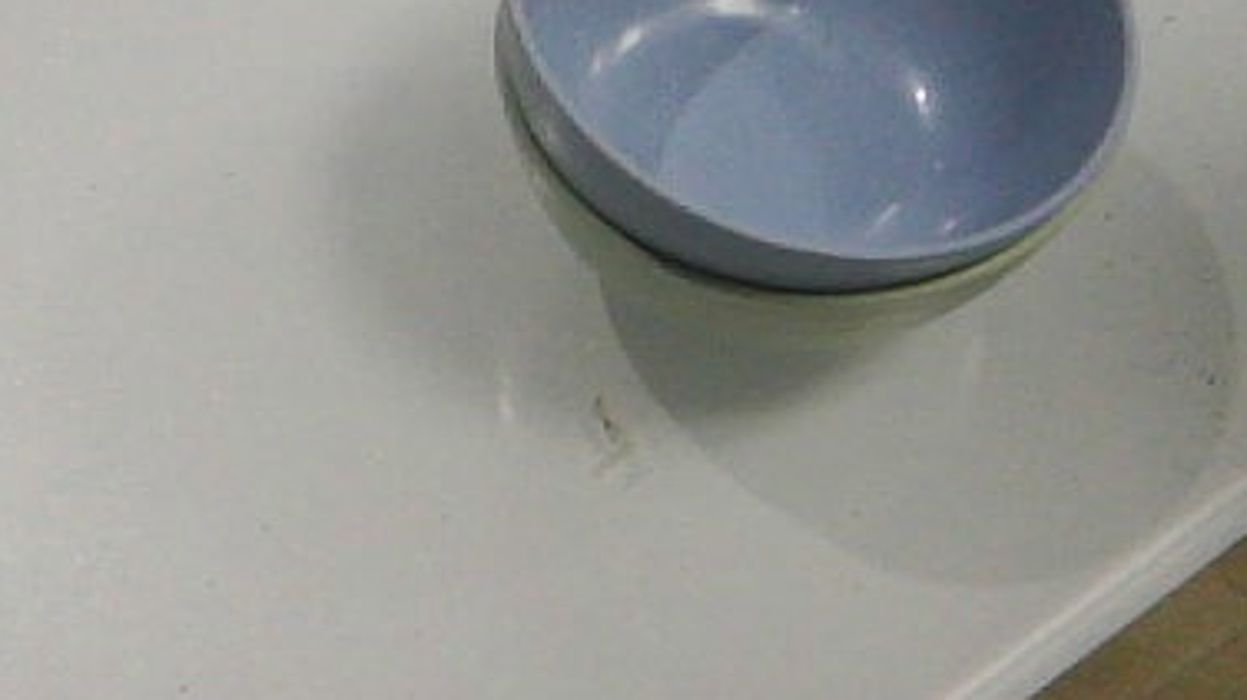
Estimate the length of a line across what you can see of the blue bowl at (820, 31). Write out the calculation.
Physical size ≈ 13.3 cm
Edge pixels: (499, 33), (1129, 33)
Size in the image = 1129 - 499 = 630 px
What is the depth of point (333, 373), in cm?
38.6
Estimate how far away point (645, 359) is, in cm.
38.2
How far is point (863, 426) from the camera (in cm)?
37.2
